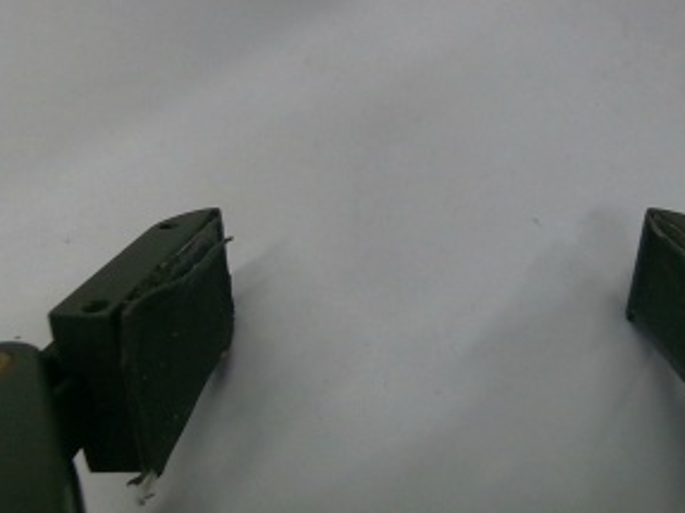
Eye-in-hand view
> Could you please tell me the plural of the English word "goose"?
Geese
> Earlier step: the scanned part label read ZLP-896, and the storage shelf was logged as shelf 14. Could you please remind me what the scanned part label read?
ZLP-896
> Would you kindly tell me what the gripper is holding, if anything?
It isn't holding anything.
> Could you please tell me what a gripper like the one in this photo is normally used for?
It is normally used to grasp, hold and move objects.
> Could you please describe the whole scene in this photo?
Two dark gripper jaws, one at the left and one at the right edge, are spread apart over a plain, pale surface. The covering on the left jaw looks worn, with frayed bits at its edges. Soft shadows fall on the surface, and there is no distinct object between the jaws.
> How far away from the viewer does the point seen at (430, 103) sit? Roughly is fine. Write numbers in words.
thirteen centimetres
